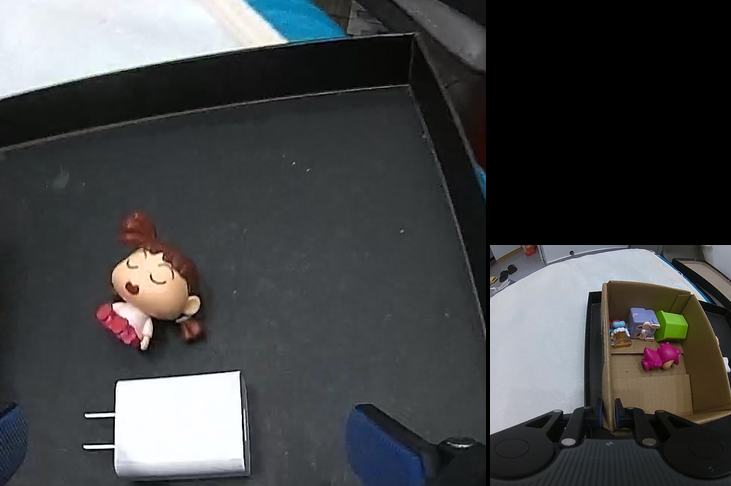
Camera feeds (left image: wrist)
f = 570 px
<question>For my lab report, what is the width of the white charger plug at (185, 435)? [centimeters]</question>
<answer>4.8 cm</answer>
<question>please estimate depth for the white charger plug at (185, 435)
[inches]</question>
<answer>7.4 in</answer>
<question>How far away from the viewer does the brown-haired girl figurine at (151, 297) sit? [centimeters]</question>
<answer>21.1 cm</answer>
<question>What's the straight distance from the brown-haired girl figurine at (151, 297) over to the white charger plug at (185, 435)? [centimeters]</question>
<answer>5.3 cm</answer>
